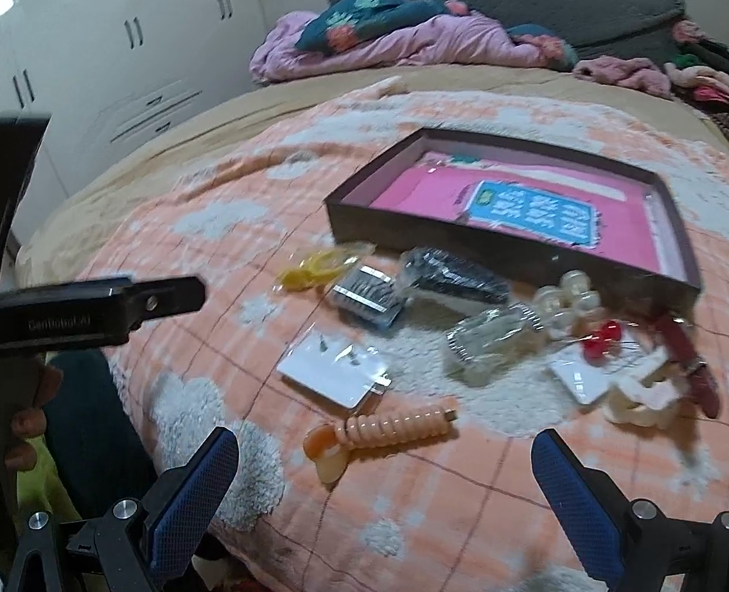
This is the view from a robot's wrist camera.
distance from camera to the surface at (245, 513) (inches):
7.5
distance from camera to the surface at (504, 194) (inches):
13.0
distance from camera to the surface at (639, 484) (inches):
5.0
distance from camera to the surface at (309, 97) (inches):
39.4
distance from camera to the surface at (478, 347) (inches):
7.9
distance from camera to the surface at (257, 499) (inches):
7.4
